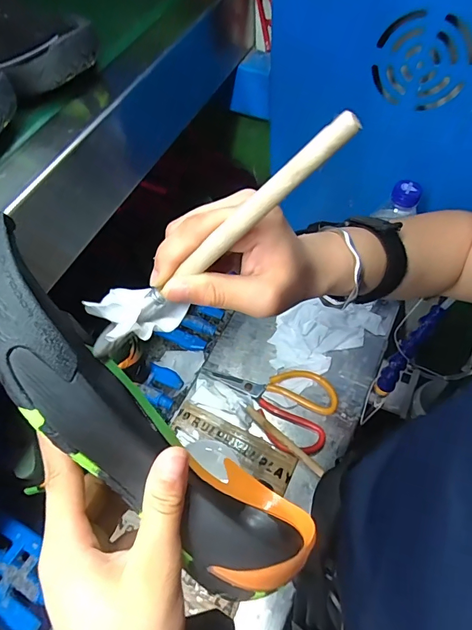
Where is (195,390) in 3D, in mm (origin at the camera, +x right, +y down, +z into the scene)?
(-60, 112, 595)

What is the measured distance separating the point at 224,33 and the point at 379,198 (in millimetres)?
284

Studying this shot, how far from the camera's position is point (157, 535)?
17.2cm

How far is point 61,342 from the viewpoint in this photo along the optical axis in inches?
6.33

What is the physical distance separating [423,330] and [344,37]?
345mm

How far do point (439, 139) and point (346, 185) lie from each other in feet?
0.403

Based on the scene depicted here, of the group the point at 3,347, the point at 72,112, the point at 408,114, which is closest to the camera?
the point at 3,347

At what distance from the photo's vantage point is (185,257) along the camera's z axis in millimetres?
206

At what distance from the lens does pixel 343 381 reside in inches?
23.35

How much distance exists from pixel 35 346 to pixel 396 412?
593 millimetres

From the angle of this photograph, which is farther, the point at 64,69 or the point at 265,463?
the point at 265,463

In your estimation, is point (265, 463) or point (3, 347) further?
point (265, 463)

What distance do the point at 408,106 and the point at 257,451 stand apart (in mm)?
448

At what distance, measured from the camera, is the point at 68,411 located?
0.165 meters

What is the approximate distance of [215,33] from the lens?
18.64 inches

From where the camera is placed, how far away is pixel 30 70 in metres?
0.283

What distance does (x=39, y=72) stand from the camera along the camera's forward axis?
0.285 metres

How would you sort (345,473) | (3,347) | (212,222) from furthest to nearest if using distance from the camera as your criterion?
(345,473) > (212,222) > (3,347)

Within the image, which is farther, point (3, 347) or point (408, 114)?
point (408, 114)

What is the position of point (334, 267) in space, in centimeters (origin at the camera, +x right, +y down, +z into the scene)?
(6.5, -3.1, 26.4)

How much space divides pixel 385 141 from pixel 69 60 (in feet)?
1.151

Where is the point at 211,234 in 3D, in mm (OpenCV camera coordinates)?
(-12, -40, 201)

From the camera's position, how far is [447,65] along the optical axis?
383mm
